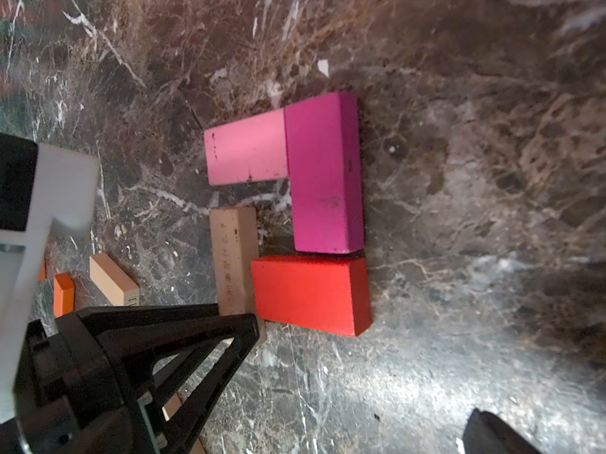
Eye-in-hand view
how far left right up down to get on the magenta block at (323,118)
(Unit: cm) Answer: Move the gripper 1.1 cm to the right and 6.5 cm up.
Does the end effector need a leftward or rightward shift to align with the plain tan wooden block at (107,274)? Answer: Left, I think.
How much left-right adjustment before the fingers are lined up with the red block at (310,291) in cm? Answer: My estimate is 0.7 cm to the right.
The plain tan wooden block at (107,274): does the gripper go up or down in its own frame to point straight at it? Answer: To aim directly at the plain tan wooden block at (107,274), the end effector must shift, in its own frame, down.
